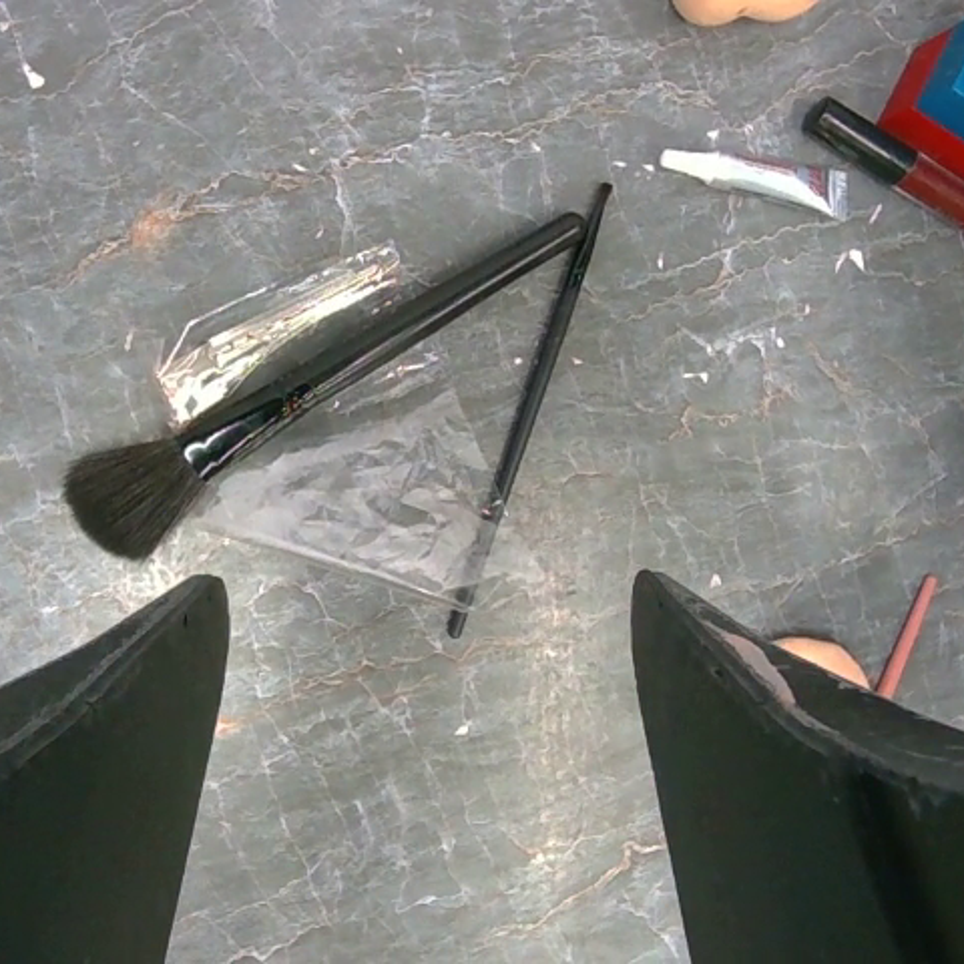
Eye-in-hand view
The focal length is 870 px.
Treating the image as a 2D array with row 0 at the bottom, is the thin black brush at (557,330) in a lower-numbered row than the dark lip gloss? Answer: yes
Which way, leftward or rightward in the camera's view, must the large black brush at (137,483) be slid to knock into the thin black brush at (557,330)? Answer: rightward
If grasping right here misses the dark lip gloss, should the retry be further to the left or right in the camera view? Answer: right
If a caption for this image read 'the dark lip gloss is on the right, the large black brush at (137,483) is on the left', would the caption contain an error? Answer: no
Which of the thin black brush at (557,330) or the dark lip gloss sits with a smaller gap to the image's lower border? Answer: the thin black brush
